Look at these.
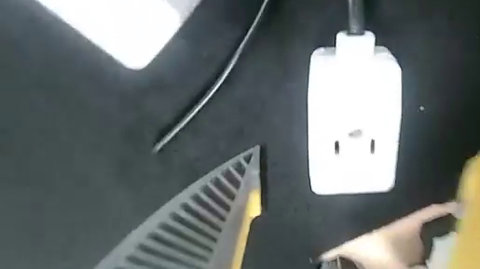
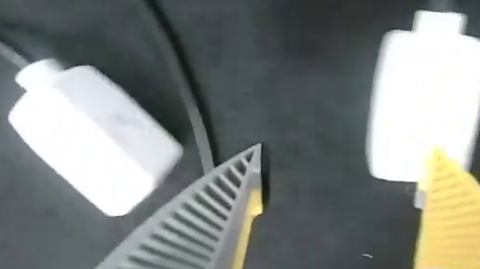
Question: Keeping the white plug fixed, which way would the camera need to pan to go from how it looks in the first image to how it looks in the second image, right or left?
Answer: Right.

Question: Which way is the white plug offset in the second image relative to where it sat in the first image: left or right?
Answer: Left.

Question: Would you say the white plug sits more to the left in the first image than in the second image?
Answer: No.

